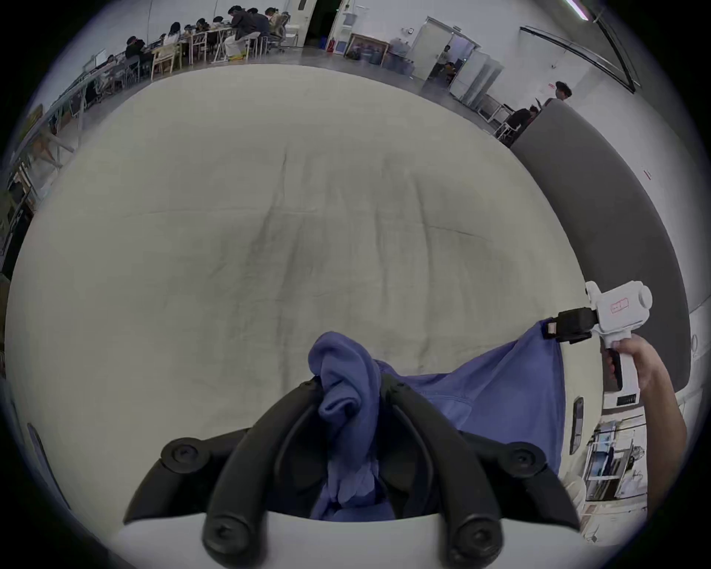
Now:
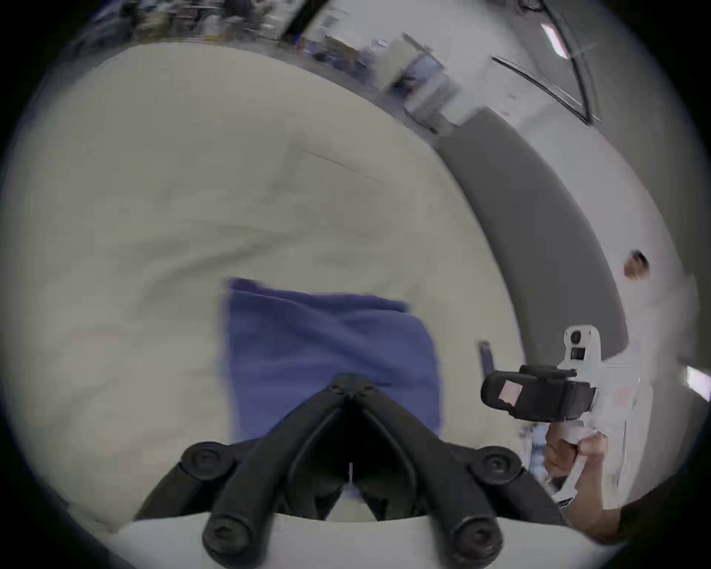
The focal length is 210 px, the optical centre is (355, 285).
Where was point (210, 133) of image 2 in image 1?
[278, 227]
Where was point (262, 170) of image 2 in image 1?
[385, 294]
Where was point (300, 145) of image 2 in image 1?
[411, 215]
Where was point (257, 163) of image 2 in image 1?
[373, 280]
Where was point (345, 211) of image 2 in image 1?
[484, 320]
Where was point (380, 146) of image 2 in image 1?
[477, 172]
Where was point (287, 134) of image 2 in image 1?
[388, 197]
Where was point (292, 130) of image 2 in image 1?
[391, 186]
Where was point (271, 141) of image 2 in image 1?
[375, 221]
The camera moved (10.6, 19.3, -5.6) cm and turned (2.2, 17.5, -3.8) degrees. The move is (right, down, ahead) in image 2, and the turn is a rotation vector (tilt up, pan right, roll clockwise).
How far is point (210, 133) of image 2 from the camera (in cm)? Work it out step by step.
Same point in image 1: (278, 227)
Lens distortion: too large to triangulate
Depth by eye: about 23.4 cm
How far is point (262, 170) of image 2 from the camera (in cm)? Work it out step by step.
Same point in image 1: (385, 294)
Lens distortion: too large to triangulate
Depth by eye: about 27.1 cm
